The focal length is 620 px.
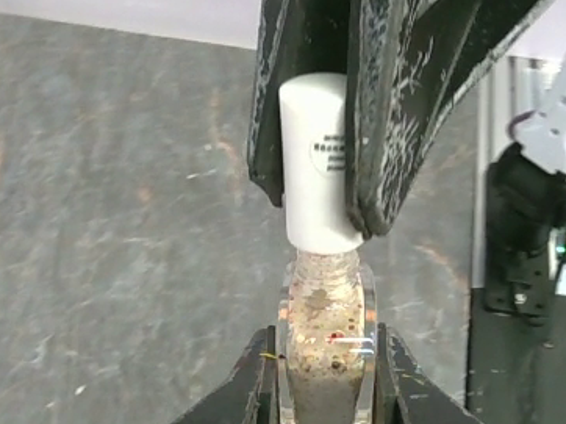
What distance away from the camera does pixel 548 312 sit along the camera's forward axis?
0.595m

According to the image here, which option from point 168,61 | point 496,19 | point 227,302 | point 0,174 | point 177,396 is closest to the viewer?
point 496,19

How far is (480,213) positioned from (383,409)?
612 millimetres

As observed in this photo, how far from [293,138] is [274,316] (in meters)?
0.513

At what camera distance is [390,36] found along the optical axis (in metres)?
0.100

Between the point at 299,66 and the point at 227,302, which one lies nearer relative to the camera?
the point at 299,66

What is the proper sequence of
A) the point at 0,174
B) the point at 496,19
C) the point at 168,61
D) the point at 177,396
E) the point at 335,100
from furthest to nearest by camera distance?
the point at 168,61
the point at 0,174
the point at 177,396
the point at 496,19
the point at 335,100

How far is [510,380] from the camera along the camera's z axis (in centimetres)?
56.0

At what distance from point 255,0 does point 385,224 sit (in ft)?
2.636

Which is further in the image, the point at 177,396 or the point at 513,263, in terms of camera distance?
the point at 513,263

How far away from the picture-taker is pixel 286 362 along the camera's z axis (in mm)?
123

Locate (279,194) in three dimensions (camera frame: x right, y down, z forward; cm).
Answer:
(-0.1, -0.3, 12.3)

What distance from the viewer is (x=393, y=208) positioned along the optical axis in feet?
0.370

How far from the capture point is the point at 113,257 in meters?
0.656

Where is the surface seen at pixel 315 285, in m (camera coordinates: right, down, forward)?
(0.007, 0.015, 0.122)

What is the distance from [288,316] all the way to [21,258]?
1.968 ft

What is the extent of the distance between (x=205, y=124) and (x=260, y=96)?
26.36 inches

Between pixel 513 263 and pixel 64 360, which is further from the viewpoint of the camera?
pixel 513 263

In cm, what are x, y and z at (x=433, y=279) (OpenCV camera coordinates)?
(16.0, 7.1, 63.5)

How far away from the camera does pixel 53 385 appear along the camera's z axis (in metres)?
0.571

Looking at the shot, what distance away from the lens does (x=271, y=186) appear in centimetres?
12.1

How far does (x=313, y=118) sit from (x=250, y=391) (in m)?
0.048

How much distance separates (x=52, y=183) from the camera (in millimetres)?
719
